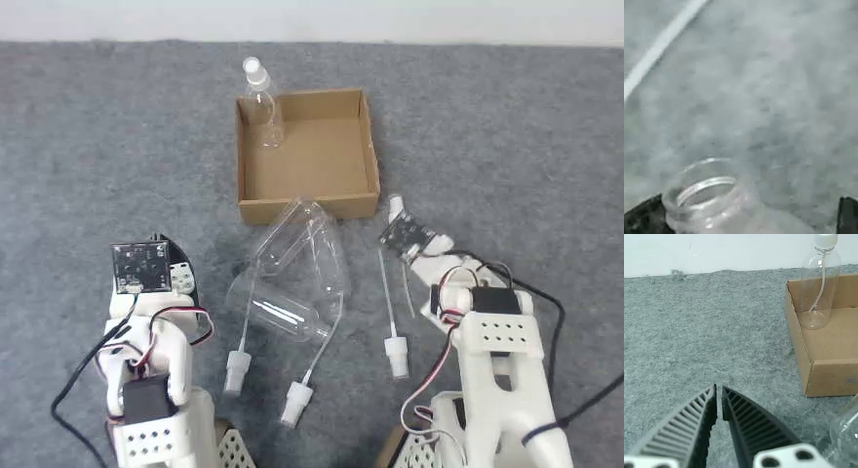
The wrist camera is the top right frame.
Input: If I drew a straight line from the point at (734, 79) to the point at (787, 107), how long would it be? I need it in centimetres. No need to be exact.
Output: 2 centimetres
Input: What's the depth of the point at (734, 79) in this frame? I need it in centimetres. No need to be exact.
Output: 15 centimetres
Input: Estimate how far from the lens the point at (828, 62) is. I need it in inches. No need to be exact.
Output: 6 inches
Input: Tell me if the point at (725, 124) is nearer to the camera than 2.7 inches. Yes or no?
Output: No
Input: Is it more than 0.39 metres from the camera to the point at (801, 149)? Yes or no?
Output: No
